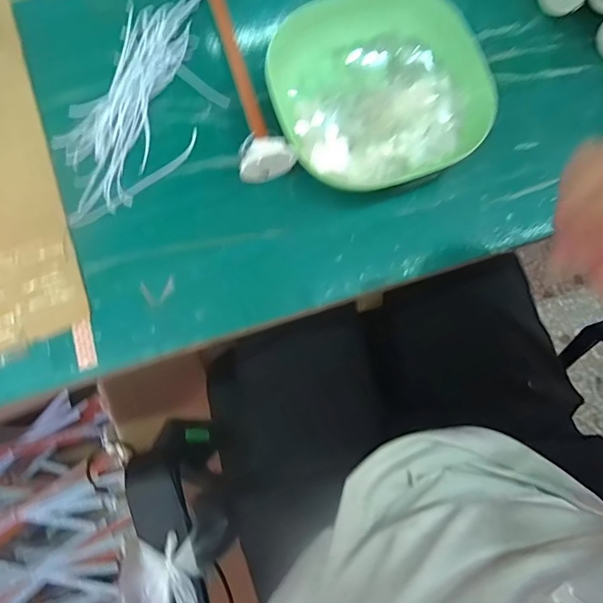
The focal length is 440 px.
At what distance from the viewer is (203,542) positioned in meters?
0.457

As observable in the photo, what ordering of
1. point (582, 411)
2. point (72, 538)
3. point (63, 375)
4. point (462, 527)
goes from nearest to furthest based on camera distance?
point (63, 375)
point (462, 527)
point (72, 538)
point (582, 411)

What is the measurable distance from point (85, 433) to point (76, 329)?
2.046 ft

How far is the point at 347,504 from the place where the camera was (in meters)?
0.390

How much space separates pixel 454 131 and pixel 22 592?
0.953m

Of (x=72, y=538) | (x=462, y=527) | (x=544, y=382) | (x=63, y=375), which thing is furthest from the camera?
(x=72, y=538)

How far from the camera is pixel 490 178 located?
32.0 cm

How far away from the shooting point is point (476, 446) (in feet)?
1.362

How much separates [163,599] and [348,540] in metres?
0.176

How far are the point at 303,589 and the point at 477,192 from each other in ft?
1.149

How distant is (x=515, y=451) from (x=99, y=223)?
1.311 ft

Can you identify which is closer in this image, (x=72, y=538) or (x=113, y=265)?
(x=113, y=265)

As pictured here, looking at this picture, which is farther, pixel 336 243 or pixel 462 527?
pixel 462 527

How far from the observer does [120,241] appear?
297mm

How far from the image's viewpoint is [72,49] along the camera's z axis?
0.989ft

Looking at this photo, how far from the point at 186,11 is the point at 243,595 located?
61.4 centimetres

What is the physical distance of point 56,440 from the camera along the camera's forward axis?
2.626 ft

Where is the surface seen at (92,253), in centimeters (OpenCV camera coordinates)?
(-14.4, -3.3, 29.3)

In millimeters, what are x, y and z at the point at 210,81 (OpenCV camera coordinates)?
(-68, -164, 314)

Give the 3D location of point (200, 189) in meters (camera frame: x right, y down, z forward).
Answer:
(-0.072, -0.081, 0.306)

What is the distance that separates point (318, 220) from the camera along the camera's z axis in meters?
0.307

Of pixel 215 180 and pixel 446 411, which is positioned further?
pixel 446 411

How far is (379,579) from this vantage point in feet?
1.079
